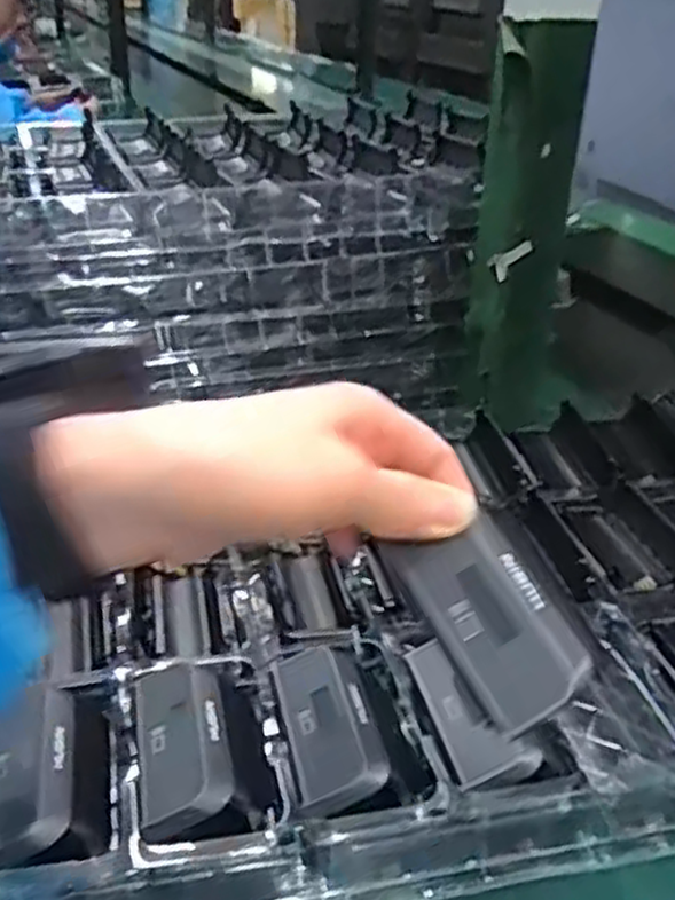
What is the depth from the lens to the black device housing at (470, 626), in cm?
27.9
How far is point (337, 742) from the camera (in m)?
0.341
